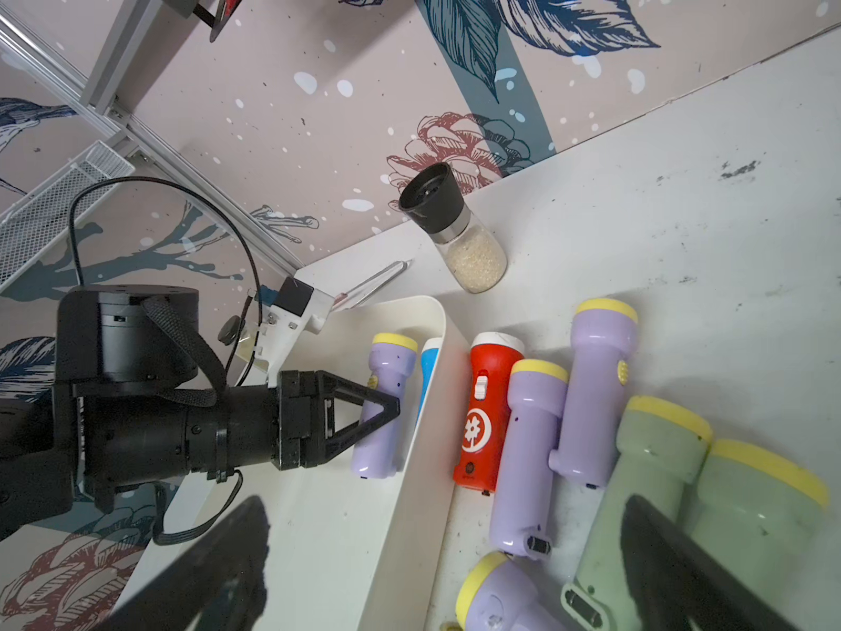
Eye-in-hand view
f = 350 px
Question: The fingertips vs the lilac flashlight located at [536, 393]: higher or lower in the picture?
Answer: lower

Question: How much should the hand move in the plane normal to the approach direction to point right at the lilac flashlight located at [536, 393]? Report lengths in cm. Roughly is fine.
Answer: right 7, down 8

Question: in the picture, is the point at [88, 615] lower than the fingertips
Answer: yes

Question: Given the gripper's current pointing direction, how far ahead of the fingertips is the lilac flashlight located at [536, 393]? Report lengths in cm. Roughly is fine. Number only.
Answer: 14

